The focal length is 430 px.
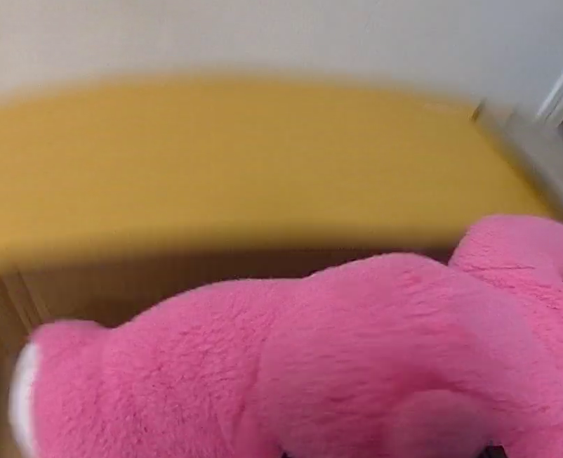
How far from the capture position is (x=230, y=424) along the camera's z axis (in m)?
0.129

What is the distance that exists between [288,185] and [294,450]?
1.033ft

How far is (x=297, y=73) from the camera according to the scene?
1.958ft

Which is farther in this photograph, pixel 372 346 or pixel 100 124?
pixel 100 124

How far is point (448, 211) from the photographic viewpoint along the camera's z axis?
0.419 m

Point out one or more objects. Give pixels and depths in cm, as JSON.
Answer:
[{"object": "big pink plush bear", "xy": [364, 388], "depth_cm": 10.3}]

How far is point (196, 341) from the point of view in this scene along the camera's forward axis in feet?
0.458

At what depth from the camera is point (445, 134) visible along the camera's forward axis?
559 mm

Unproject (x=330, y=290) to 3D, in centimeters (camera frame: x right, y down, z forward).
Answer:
(1.5, 1.9, 12.9)

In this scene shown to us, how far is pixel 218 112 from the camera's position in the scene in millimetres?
485

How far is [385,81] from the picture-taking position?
64.1 cm

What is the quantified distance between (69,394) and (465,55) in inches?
27.69

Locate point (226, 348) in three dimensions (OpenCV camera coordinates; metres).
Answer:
(-0.019, 0.037, 0.136)

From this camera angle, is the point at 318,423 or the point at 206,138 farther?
the point at 206,138

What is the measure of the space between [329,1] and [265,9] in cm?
8.3

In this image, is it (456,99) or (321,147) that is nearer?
(321,147)

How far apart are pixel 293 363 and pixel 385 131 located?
456 millimetres

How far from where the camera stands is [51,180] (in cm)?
36.9
